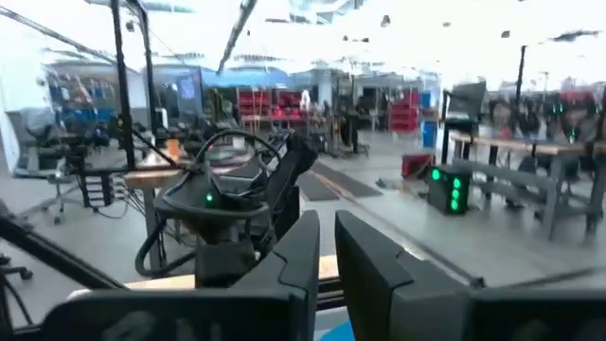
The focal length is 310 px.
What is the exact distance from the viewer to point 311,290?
6.4 centimetres

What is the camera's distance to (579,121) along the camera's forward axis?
2824 mm

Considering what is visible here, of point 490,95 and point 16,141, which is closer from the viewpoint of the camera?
point 16,141

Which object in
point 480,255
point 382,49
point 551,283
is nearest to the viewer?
point 551,283

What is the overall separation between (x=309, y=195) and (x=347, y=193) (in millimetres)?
484

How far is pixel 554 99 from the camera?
117.57 inches

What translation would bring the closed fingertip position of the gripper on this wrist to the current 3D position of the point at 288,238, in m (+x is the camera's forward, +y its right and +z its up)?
(-0.029, -0.014, 0.001)

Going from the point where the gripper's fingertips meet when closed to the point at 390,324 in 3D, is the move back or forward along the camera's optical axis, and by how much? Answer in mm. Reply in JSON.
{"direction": "back", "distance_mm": 44}

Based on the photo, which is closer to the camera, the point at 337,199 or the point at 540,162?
the point at 540,162

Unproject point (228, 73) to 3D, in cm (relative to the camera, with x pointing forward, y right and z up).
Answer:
(487.0, -115.1, 155.3)

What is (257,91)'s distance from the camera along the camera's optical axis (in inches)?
198.41

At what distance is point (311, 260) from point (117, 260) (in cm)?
262.1

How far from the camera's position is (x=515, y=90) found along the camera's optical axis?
3468mm

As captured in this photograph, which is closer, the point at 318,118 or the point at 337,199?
the point at 337,199

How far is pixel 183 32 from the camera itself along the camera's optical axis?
427.3cm

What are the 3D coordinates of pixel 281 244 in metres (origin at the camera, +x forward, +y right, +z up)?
(0.075, -0.005, -0.018)

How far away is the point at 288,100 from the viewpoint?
5234 mm

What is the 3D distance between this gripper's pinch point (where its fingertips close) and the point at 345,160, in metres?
5.562

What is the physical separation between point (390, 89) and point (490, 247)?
3.619 meters

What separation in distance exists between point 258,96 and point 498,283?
412.3 centimetres

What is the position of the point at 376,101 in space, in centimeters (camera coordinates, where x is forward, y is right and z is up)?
(557.9, 135.7, 126.2)

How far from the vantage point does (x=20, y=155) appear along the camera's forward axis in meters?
2.829

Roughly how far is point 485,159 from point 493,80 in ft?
3.768

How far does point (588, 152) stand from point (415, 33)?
322.0cm

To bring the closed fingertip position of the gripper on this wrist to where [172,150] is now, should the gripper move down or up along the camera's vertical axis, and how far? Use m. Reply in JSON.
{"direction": "up", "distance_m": 0.151}

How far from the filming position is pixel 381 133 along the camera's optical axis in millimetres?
5764

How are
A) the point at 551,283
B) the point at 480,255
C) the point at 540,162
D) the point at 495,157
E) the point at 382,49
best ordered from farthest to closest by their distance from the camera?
the point at 382,49 → the point at 495,157 → the point at 540,162 → the point at 480,255 → the point at 551,283
